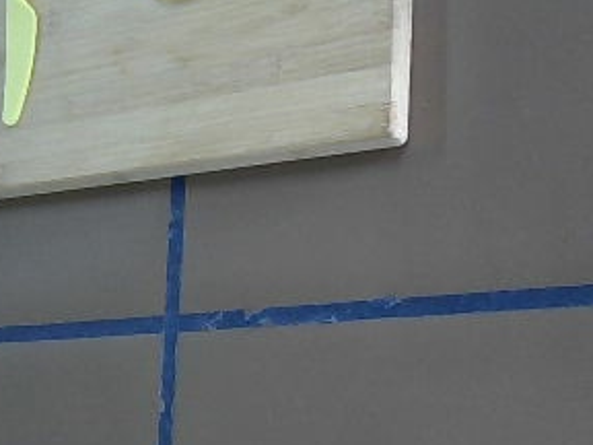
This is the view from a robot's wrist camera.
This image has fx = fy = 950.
Query: In this picture, how far from the camera is the surface at (377,289)?
Result: 18.3 in.
Query: What's the as-the-crow-flies distance from the surface at (334,213) to the surface at (243,116)?
Result: 2.9 in.
Query: Report the depth value at the surface at (316,192).
Result: 19.6 in.
